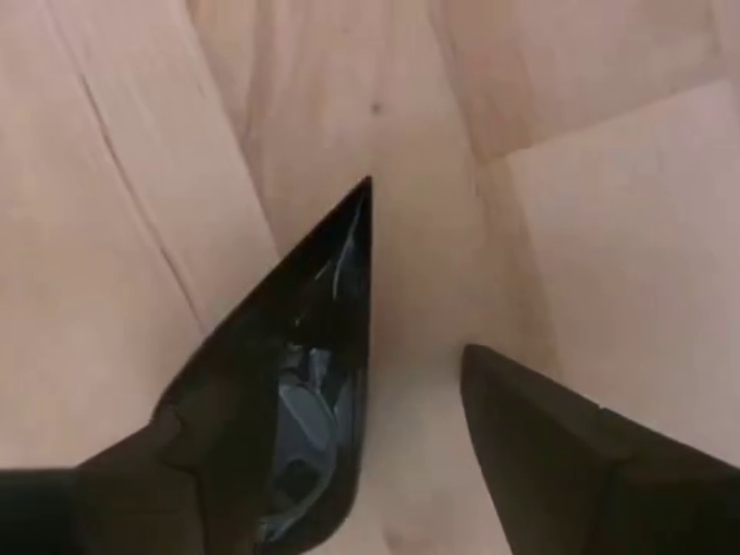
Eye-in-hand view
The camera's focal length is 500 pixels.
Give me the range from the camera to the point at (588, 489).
Its depth is about 6.7 centimetres.

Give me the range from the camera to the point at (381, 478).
Its depth is about 12.2 centimetres.

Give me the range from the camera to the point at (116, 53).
Its depth is about 10.8 centimetres.

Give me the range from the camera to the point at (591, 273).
Its depth is about 10.8 centimetres.

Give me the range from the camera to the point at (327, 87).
Its depth is about 10.5 centimetres.

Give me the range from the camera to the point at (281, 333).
Its depth is about 10.2 centimetres.

